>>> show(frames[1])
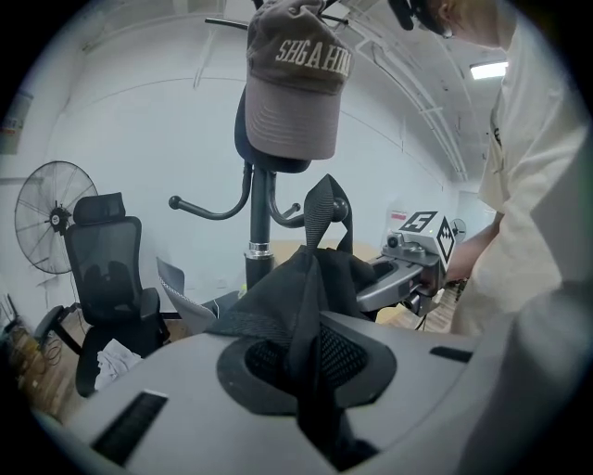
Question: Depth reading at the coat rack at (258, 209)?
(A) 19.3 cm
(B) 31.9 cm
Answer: (A) 19.3 cm

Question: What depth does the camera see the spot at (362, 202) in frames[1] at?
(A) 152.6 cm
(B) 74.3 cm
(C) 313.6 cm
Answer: (A) 152.6 cm

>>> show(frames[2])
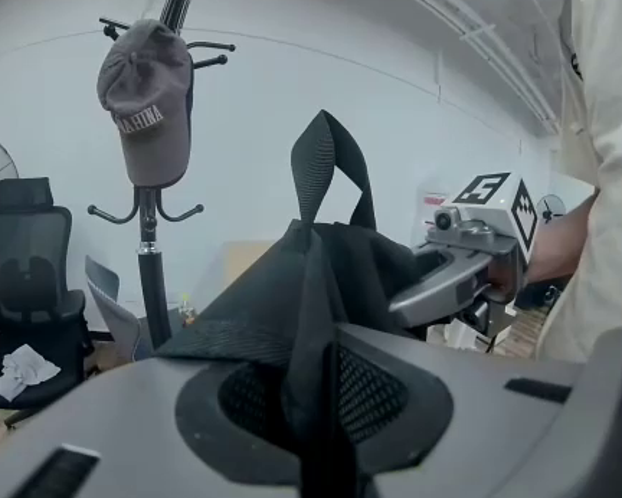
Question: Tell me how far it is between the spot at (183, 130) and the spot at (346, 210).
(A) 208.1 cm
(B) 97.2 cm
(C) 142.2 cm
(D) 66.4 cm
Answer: (C) 142.2 cm

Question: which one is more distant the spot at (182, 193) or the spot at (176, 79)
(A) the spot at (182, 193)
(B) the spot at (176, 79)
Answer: (A) the spot at (182, 193)

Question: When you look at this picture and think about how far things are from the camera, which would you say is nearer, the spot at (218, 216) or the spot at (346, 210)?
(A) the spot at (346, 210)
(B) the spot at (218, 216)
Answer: (B) the spot at (218, 216)

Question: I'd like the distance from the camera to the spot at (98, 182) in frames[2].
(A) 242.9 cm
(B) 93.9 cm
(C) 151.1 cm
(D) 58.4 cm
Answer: (B) 93.9 cm

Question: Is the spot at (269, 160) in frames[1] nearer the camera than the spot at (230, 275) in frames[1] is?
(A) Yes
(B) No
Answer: (A) Yes

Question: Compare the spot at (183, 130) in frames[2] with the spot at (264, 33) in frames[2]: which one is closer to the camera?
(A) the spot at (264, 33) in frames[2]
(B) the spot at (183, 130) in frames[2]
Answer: (B) the spot at (183, 130) in frames[2]

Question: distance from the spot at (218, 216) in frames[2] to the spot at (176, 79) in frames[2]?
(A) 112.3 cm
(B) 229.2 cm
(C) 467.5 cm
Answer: (A) 112.3 cm

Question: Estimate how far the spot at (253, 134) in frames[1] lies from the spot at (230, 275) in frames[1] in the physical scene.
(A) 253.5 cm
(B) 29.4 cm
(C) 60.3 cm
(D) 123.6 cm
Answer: (D) 123.6 cm

